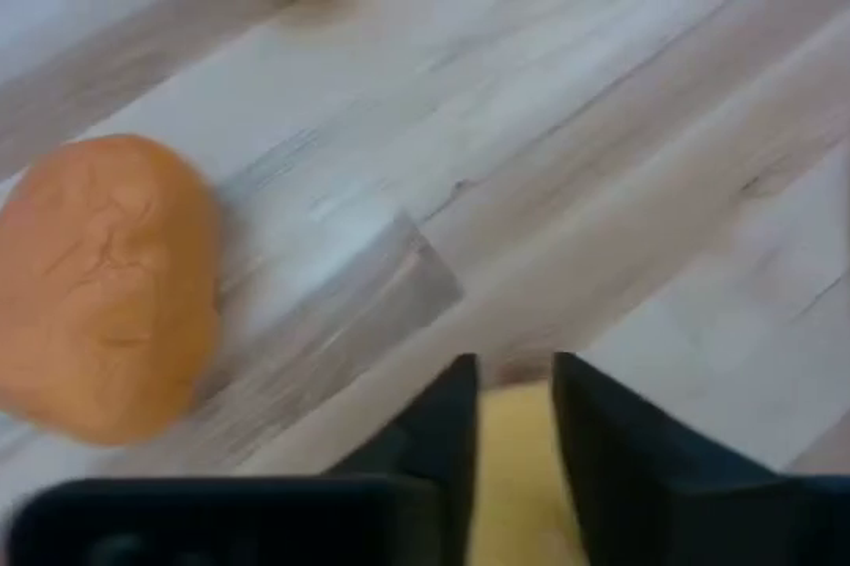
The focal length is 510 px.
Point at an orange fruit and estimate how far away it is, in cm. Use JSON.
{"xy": [93, 283], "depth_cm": 13.4}
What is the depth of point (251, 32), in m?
0.196
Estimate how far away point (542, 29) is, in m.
0.208
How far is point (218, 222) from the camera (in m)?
0.188
